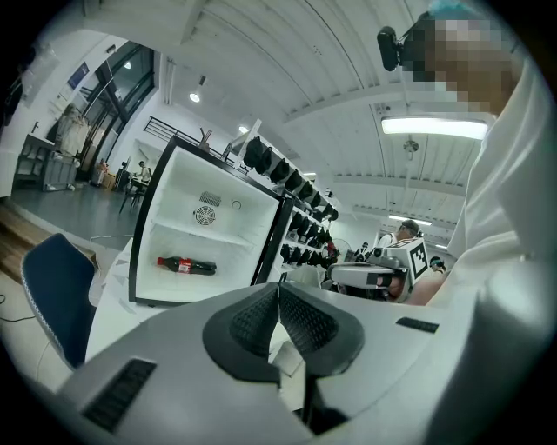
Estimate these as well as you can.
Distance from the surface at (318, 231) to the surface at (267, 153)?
1.46 meters.
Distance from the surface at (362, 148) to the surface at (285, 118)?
1.40 meters.
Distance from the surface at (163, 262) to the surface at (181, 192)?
0.28 meters.
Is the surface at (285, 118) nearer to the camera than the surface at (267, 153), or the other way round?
The surface at (267, 153).
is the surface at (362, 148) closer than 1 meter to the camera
Nope.
